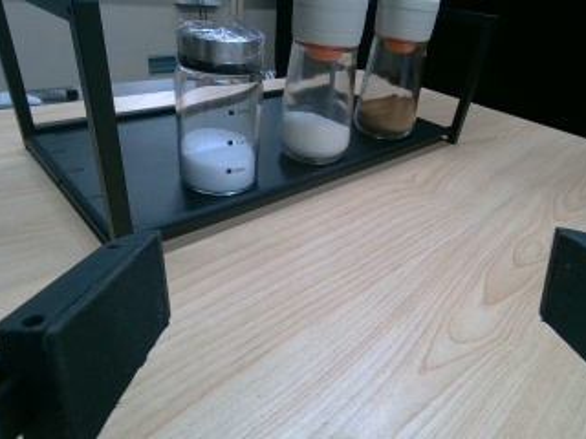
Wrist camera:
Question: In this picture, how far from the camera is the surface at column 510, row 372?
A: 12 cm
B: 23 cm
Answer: B

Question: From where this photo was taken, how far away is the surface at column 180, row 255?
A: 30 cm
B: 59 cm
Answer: A

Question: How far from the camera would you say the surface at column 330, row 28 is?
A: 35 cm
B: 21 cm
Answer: A

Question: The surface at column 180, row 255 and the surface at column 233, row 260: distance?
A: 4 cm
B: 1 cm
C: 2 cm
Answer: A

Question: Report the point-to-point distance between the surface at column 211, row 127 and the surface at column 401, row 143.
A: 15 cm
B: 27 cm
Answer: B

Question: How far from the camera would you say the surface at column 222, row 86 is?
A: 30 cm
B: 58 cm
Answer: A

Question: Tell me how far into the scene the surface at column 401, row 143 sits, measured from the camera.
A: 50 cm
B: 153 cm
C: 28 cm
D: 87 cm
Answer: A

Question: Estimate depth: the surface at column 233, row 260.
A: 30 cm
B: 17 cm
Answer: A

